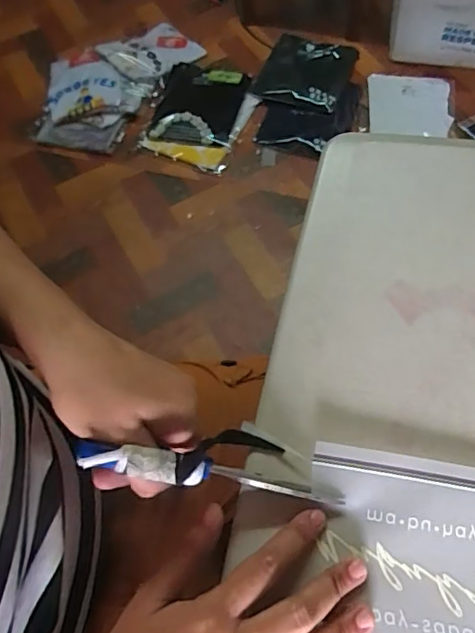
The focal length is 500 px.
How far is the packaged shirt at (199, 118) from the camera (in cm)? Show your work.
Endpoints: (224, 66), (181, 163)
Real span ≈ 27.2 cm
Span in the image = √((224 - 181)² + (163 - 66)²) = 106 px
Distance from the camera = focal length · real span / span in the image = 500 · 27.2 / 106 = 128.3 cm
